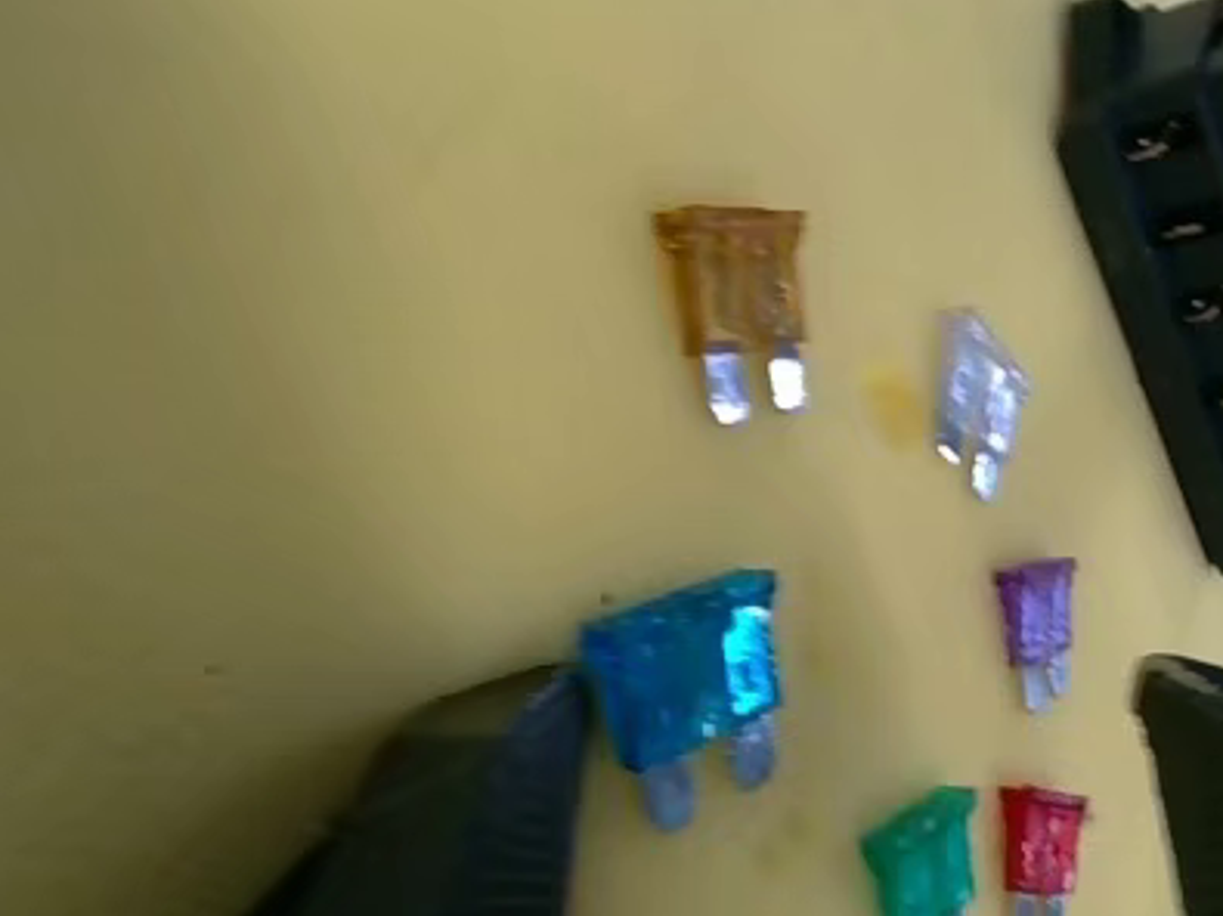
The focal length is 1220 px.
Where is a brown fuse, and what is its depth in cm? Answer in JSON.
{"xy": [735, 283], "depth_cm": 11.0}
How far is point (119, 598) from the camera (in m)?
0.068
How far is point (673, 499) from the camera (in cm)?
10.4
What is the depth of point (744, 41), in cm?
11.8
